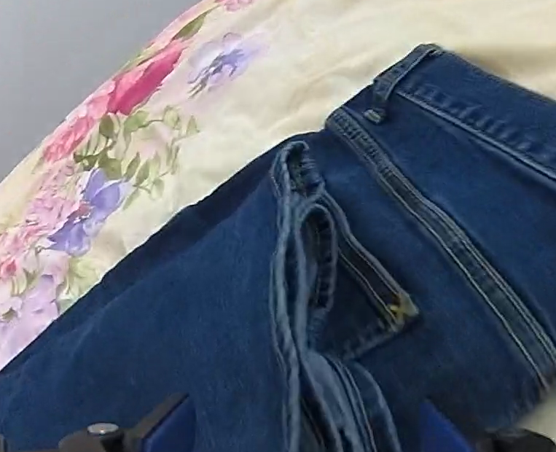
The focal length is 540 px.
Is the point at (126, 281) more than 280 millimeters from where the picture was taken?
yep
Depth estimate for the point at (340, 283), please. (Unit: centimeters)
Around 23.2 centimeters.
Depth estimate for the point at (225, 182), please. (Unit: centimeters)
Looks like 38.4 centimeters.
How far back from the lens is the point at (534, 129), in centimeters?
Somewhere near 22.3 centimeters.
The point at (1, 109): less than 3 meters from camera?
yep
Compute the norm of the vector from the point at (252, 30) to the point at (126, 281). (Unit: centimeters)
approx 26.7 centimeters
